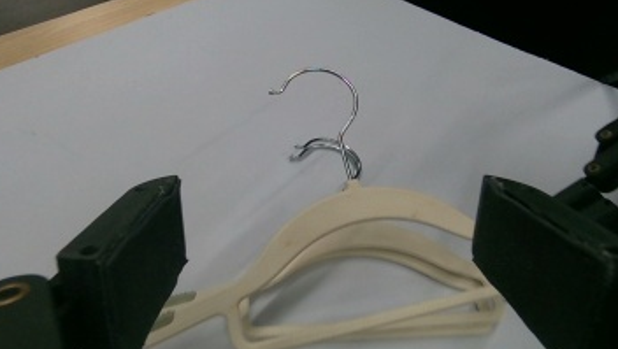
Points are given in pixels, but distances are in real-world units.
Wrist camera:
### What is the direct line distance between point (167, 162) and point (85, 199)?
About 61 mm.

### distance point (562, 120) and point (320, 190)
About 256 mm.

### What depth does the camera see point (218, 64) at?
About 369 mm.

